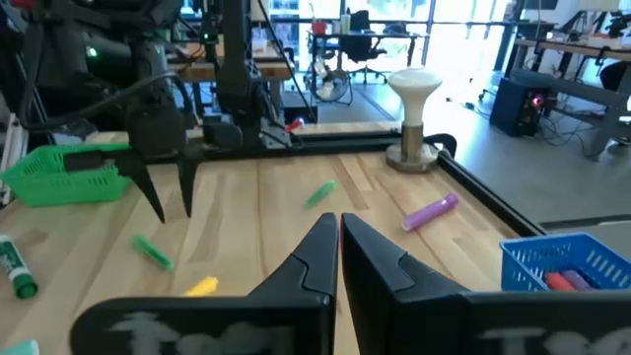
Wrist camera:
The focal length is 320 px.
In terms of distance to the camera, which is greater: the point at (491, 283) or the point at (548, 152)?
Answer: point at (548, 152)
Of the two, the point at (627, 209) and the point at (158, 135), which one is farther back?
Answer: point at (627, 209)
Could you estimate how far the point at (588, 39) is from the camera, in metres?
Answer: 2.609
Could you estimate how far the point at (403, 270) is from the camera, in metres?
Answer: 0.067
